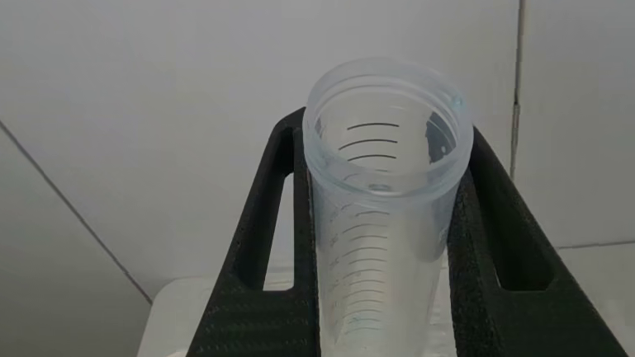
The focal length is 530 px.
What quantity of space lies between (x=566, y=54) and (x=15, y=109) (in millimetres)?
413

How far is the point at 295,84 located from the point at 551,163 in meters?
0.22

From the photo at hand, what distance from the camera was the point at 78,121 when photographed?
425 millimetres

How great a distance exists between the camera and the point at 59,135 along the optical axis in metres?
0.44

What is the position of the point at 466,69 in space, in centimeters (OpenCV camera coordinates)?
(10.4, -7.6, 36.5)

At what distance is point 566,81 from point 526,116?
0.127 feet

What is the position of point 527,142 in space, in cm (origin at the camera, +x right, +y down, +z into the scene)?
(16.5, -2.9, 41.3)

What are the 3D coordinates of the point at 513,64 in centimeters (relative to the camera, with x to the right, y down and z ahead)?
(13.5, -7.9, 35.9)

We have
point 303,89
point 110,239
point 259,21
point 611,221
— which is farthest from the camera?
point 110,239

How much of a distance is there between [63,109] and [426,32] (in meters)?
0.28

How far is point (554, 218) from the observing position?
0.48 metres

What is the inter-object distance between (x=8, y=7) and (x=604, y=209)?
19.51 inches

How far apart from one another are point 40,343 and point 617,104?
31.93 inches

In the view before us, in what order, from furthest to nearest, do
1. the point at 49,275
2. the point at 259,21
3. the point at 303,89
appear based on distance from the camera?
the point at 49,275 → the point at 303,89 → the point at 259,21

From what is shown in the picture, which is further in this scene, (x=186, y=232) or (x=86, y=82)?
(x=186, y=232)

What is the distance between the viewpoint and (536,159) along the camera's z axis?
0.43 meters

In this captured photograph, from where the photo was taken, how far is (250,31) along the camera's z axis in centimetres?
35.0

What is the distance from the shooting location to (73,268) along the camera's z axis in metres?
0.61

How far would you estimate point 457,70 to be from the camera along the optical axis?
36.6 cm

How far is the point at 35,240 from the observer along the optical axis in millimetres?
568

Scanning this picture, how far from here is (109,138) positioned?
0.44 m

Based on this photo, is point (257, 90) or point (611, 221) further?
point (611, 221)

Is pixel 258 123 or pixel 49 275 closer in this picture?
pixel 258 123
